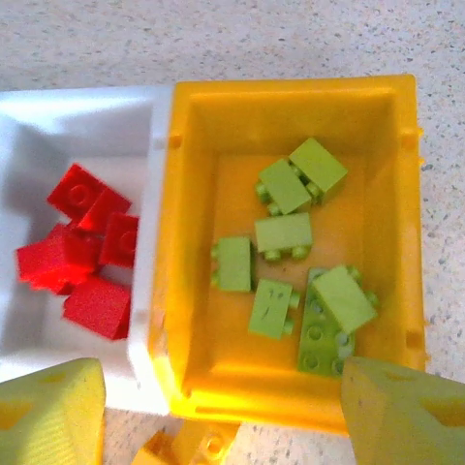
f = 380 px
To get the light green brick @ [319, 169] sliding away from the red studded square @ [121, 232], which side of it do I hit, left or right, camera view?
[A] right [B] left
=> [B]
Taking error as where the robot ended minus where it should be, in image x increasing rightward: if it should be at the red studded square @ [121, 232] but ended at the light green brick @ [319, 169], is the error positive or negative?
[A] positive [B] negative
=> [A]
